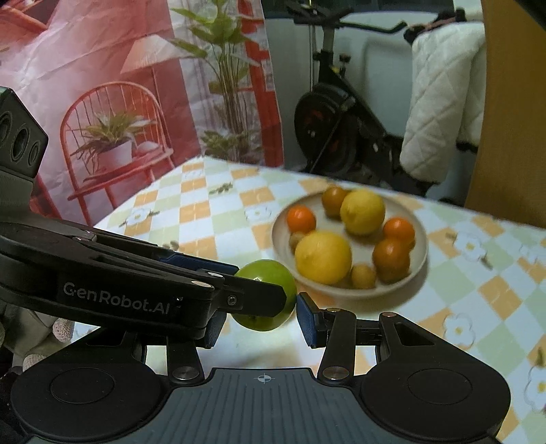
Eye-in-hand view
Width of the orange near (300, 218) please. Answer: 3.7 centimeters
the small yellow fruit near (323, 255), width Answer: 5.8 centimeters
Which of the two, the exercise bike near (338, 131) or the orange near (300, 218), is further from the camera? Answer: the exercise bike
